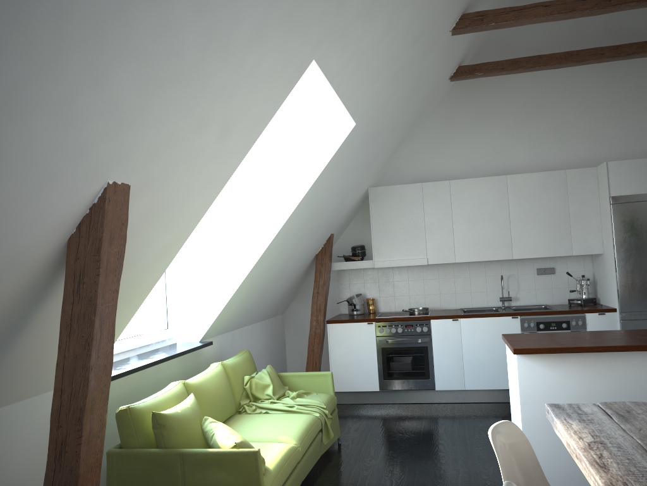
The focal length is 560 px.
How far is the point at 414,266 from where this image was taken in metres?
6.66

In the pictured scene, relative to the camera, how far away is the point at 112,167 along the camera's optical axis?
6.82 ft

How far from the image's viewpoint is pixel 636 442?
2052 mm

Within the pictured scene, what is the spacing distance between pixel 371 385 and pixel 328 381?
4.42ft

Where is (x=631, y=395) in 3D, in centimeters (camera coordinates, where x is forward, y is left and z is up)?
(337, -185, -92)

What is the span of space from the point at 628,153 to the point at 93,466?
6.16m

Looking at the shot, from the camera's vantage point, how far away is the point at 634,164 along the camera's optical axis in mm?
5494

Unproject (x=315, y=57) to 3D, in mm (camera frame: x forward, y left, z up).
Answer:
(2949, 42, 976)

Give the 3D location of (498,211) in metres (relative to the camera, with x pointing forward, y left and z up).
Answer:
(6.03, -1.89, 0.34)

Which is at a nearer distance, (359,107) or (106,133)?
(106,133)

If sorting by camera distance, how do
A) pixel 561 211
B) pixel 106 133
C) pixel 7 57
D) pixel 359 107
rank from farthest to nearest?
pixel 561 211
pixel 359 107
pixel 106 133
pixel 7 57

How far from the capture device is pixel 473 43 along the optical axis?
6120 mm

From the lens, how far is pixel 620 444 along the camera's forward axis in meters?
2.03

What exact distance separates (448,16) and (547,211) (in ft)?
7.95

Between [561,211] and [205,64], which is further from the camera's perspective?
[561,211]

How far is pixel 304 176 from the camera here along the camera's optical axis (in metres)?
4.42

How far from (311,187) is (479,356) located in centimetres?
268

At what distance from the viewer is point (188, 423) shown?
10.0 ft

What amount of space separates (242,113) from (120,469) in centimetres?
193

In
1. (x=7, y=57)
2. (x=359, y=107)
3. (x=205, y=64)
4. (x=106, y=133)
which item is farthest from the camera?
(x=359, y=107)

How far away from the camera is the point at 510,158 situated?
21.2 ft

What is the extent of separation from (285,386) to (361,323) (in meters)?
1.51

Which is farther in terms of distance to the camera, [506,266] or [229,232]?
[506,266]
